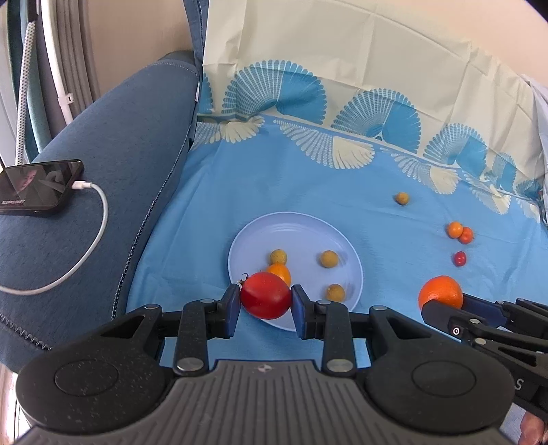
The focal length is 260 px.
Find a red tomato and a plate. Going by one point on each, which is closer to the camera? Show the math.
Red tomato: at (265, 295), depth ≈ 13.7 cm
Plate: at (303, 235), depth ≈ 40.1 cm
Depths: 13.7 < 40.1
Closer to the camera: red tomato
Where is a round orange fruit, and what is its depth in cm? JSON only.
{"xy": [442, 288], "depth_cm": 15.3}
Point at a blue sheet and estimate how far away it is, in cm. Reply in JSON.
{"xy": [231, 182], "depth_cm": 45.7}
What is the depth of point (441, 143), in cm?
59.6
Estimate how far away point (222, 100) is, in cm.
53.8
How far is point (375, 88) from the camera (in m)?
0.53
